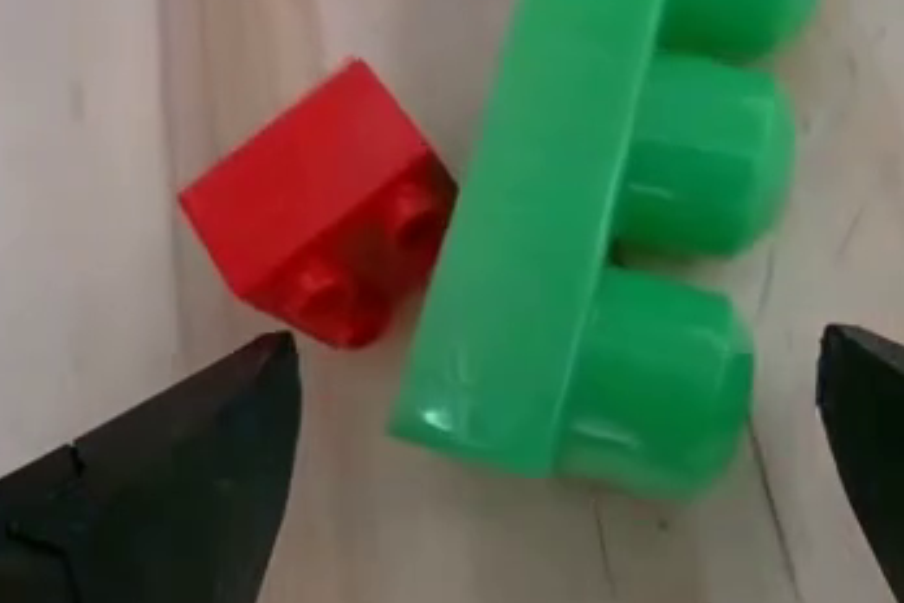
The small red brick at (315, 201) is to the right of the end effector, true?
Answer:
no
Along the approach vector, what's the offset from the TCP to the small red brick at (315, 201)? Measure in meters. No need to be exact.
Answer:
0.01 meters.
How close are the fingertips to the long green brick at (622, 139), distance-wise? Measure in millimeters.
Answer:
Something like 30 millimeters.
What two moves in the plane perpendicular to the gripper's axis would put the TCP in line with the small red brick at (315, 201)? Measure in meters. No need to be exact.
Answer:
Shift 0.03 meters to the left and 0.02 meters up.
